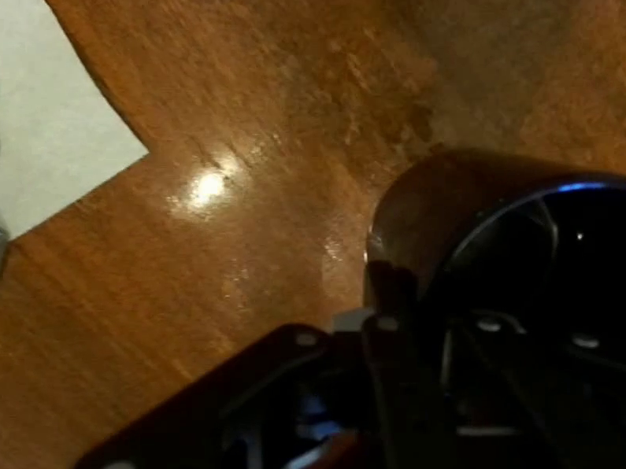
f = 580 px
Can you tell if the surface at <514, 88> is closer to the camera than the surface at <272, 312>? Write 1 for yes and 0 for no. 1
I need to know: is the surface at <549, 156> over 28 inches from the camera? Write 1 for yes and 0 for no. 0
the surface at <270, 347> or the surface at <397, 159> nearer to camera surface at <270, 347>
What is the Euclidean distance between the surface at <514, 88> and the surface at <96, 10>, in inches? Leave out the unit. 8.8
What's the depth of the surface at <96, 10> in this frame, in inches? Leave out the unit. 11.8
What depth would a depth sensor at the camera report for the surface at <120, 57>, in inches? Leave out the unit. 12.1
How far apart are the surface at <549, 156> and the surface at <272, 312> in real space, point to point, in inches? Leave out the unit. 7.2
